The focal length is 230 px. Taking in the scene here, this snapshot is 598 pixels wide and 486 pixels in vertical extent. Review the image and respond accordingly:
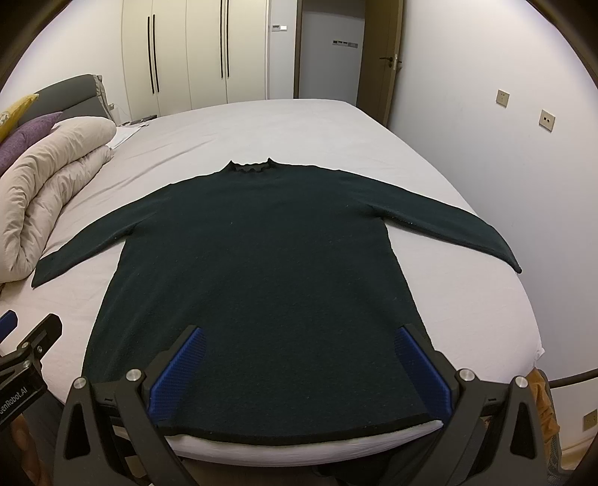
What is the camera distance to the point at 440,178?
53.6cm

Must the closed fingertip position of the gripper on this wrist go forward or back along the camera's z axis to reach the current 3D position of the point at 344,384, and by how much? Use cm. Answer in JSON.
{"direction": "forward", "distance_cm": 7.9}

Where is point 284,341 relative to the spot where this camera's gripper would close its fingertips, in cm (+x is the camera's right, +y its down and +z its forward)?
(-1.6, 5.6, 11.3)

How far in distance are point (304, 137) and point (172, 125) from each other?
829 millimetres

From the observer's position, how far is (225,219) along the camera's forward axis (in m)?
0.377

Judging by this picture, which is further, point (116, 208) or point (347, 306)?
point (116, 208)

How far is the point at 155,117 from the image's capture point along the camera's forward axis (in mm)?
1632

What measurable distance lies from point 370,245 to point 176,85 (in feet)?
7.907

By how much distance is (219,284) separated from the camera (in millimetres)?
291

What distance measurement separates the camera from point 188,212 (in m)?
0.392

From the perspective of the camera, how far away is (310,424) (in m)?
0.179

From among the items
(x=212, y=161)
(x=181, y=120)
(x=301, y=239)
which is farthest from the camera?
(x=181, y=120)

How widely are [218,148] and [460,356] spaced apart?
792 millimetres

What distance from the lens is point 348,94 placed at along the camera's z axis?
270.3cm

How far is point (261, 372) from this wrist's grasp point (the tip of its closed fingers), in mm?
127

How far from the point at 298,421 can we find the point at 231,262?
223 millimetres

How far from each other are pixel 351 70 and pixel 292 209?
11.200ft

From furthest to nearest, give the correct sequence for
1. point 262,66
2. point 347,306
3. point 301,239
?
point 262,66
point 301,239
point 347,306

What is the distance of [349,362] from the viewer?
0.225 m

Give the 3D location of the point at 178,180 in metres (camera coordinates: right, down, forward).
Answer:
(-0.307, -0.199, 0.504)

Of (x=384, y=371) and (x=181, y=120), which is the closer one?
(x=384, y=371)

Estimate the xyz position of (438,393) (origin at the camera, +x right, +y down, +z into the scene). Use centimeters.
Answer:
(5.2, 5.0, 6.2)

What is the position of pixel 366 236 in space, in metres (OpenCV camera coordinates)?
(0.109, -0.035, 0.357)

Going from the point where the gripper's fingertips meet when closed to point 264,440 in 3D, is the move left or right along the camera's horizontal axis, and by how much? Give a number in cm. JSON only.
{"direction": "left", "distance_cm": 3.3}

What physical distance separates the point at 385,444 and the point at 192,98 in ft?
8.464

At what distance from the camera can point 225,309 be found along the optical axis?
26.6cm

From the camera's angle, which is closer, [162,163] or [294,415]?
[294,415]
